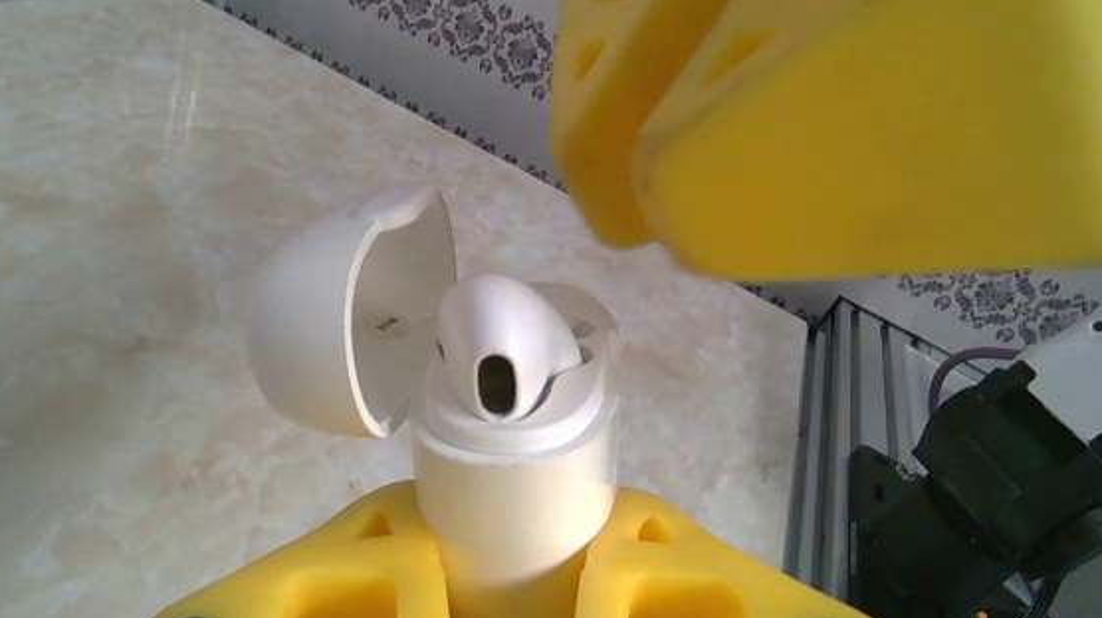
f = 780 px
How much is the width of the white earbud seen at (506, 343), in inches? 0.5 in.
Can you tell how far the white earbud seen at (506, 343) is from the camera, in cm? 7.2 cm.
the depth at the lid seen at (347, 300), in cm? 7.2 cm.
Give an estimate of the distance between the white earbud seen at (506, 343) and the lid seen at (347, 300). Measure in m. 0.015 m.
